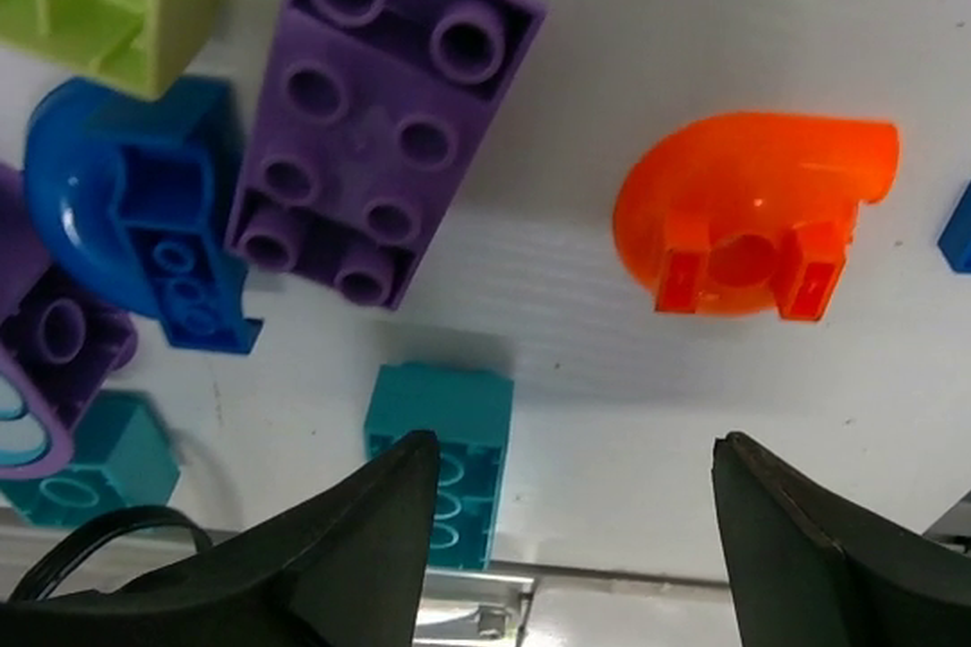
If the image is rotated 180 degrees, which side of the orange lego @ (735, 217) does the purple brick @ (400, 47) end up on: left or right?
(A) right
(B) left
(A)
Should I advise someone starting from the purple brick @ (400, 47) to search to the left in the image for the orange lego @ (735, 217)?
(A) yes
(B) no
(B)
